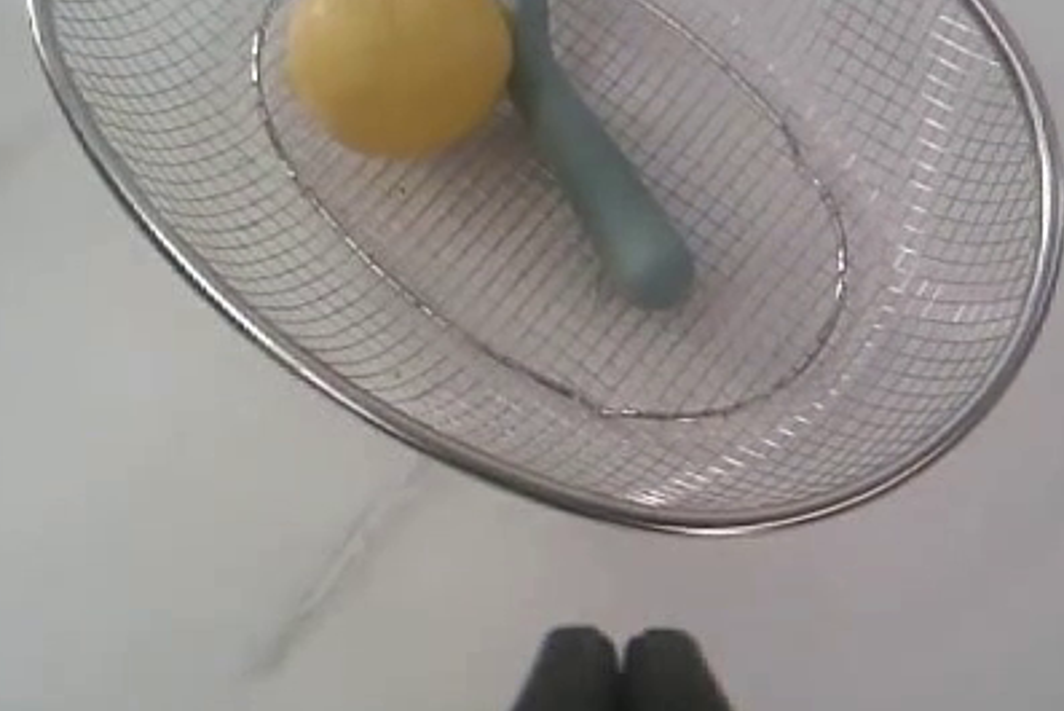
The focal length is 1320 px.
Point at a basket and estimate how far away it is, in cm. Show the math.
Location: (923, 414)
Endpoints: (95, 165), (1059, 165)
Size in pixels = 1059 − 95 = 964 px
True size ≈ 24.9 cm
Distance from the camera = focal length × true size ÷ size in pixels = 1320 × 24.9 ÷ 964 = 34.1 cm
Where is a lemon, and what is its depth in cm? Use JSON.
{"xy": [397, 49], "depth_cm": 34.5}
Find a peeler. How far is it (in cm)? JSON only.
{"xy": [601, 199], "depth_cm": 40.3}
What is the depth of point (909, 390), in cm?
37.2
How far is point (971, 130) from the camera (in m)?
0.375
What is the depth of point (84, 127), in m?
0.340
